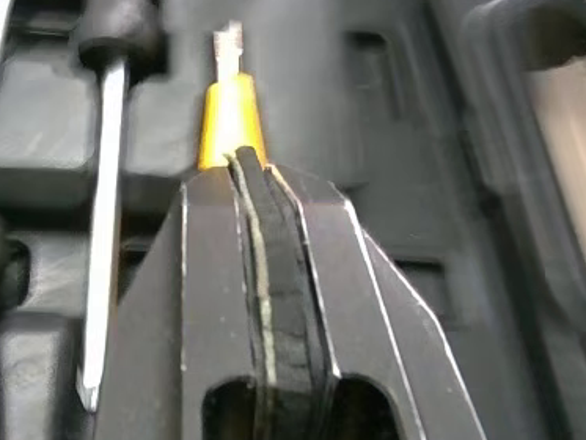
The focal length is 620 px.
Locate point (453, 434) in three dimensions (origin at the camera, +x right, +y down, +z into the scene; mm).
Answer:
(14, 19, 58)

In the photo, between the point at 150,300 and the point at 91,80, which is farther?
the point at 91,80

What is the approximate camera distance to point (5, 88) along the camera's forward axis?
0.127 metres

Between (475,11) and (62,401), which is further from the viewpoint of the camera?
(475,11)

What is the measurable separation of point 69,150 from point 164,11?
0.050 metres

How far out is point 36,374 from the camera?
3.88 inches

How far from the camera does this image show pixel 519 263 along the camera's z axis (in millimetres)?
141

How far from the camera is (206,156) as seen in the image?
0.406ft

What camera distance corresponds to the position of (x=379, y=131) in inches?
5.97

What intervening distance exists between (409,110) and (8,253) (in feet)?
0.327

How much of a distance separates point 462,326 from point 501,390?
0.55 inches

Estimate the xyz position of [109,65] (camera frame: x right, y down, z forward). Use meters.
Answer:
(-0.043, -0.036, 0.141)

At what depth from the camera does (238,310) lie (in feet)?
0.204

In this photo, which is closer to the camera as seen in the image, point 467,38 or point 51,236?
point 51,236

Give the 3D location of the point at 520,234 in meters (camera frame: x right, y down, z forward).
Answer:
(0.050, 0.003, 0.144)

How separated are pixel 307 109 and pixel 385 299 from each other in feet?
0.272

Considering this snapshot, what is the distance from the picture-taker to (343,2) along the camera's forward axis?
0.570 feet

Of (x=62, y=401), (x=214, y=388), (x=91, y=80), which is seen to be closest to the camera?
(x=214, y=388)

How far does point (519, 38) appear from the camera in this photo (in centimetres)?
17.8

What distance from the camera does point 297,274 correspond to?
6.7 cm

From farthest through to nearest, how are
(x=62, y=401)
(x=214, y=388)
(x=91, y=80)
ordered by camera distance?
(x=91, y=80) > (x=62, y=401) > (x=214, y=388)

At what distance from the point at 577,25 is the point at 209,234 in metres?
0.156
